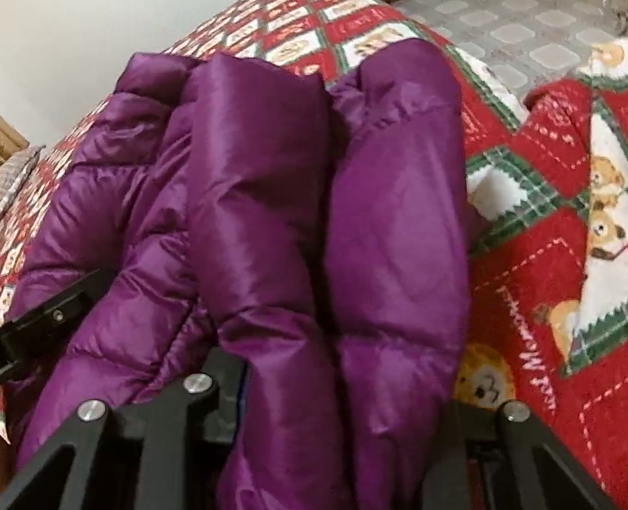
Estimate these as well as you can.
1. distance from camera to pixel (426, 265)?
~75 mm
2. Along the camera's viewing axis, how much farther is pixel (119, 36) than pixel (335, 197)?
~1584 mm
3. What depth would a depth sensor at the camera report for pixel (104, 353)?
~103 mm
4. How much distance separates the camera from pixel (73, 226)?
~150 mm
5. Find the real distance, not the image one, between pixel (101, 374) and pixel (335, 197).
~95 mm
6. What distance separates pixel (101, 374) from the camera?
~97 mm
